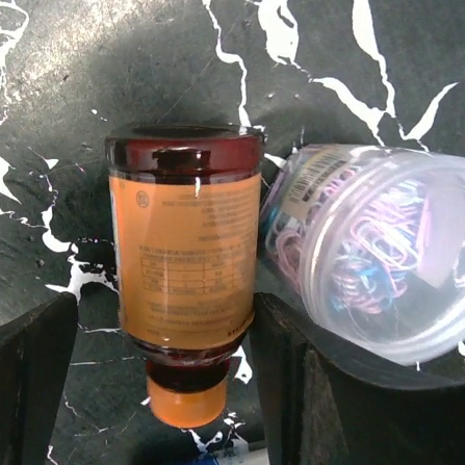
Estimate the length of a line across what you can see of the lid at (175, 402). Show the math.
Physical size ≈ 2.6 cm
Edges: (149, 402), (224, 403)
Size in pixels = √((224 - 149)² + (403 - 402)²) = 75 px
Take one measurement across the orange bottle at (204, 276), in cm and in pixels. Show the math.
Physical size ≈ 4.2 cm
Edges: (118, 275), (254, 278)
Size in pixels = √((254 - 118)² + (278 - 275)²) = 136 px
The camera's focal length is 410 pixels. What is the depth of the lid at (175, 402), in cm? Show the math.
Depth = focal length · physical size / size in pixels = 410 · 2.6 / 75 = 14.2 cm
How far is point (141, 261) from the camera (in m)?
0.114
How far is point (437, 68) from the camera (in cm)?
14.0
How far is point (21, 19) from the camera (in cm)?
11.9
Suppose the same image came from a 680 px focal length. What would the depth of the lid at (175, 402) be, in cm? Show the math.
Depth = focal length · physical size / size in pixels = 680 · 2.6 / 75 = 23.6 cm
